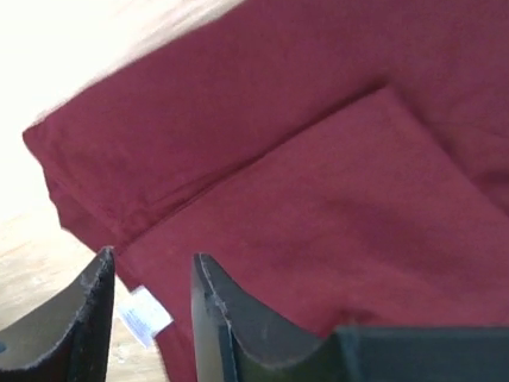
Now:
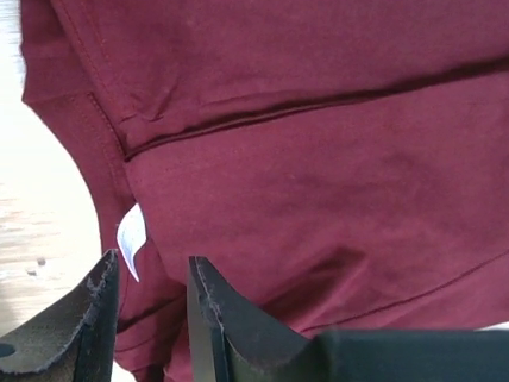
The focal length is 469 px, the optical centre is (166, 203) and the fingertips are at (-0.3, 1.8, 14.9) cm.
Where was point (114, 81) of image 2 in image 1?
[93, 203]
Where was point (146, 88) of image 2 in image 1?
[111, 202]
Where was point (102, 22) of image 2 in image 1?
[73, 171]
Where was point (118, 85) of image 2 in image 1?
[95, 204]
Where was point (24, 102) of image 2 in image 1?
[62, 228]
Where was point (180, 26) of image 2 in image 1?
[119, 158]
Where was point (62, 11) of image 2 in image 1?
[49, 173]
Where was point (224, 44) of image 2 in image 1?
[149, 160]
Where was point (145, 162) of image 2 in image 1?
[134, 253]
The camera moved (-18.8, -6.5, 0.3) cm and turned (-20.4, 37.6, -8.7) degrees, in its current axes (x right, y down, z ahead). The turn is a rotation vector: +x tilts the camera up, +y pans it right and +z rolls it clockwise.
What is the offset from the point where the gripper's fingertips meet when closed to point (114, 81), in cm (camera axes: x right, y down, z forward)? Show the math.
Same point in image 1: (93, 203)
Lens distortion: small
With the camera's turn undone = (93, 203) rotated by (20.4, -37.6, 8.7) degrees = (-342, -72)
Shift in x = -342 - 114 = -456 px
Pixels from centre = -342 - 166 = -508 px
Depth = (focal length * move right - pixels from centre * move ahead) / shift = (469 * (-18.8) - (-508) * 0.3) / (-456) = (-8817.2 - (-152.4)) / (-456) = -8664.8 / (-456) = 19.0 cm
Right of the camera = (x - centre x) * depth / focal length = (114 - 166) * 19.0 / 469 = -2.1 cm
Down from the camera = (y - centre y) * depth / focal length = (81 - 203) * 19.0 / 469 = -4.9 cm
Offset = (right, down, depth) - fingertips = (-2.1, -4.9, 19.0) - (-0.3, 1.8, 14.9) = (-1.8, -6.7, 4.1) cm
Between the fingers? no
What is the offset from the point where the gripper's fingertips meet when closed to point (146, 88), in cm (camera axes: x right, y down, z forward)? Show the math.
Same point in image 1: (111, 202)
Lens distortion: small
With the camera's turn undone = (111, 202) rotated by (20.4, -37.6, 8.7) degrees = (-302, -63)
Shift in x = -302 - 146 = -448 px
Pixels from centre = -302 - 166 = -468 px
Depth = (focal length * move right - pixels from centre * move ahead) / shift = (469 * (-18.8) - (-468) * 0.3) / (-448) = (-8817.2 - (-140.4)) / (-448) = -8676.8 / (-448) = 19.4 cm
Right of the camera = (x - centre x) * depth / focal length = (146 - 166) * 19.4 / 469 = -0.8 cm
Down from the camera = (y - centre y) * depth / focal length = (88 - 203) * 19.4 / 469 = -4.8 cm
Offset = (right, down, depth) - fingertips = (-0.8, -4.8, 19.4) - (-0.3, 1.8, 14.9) = (-0.5, -6.6, 4.5) cm
Between the fingers? no
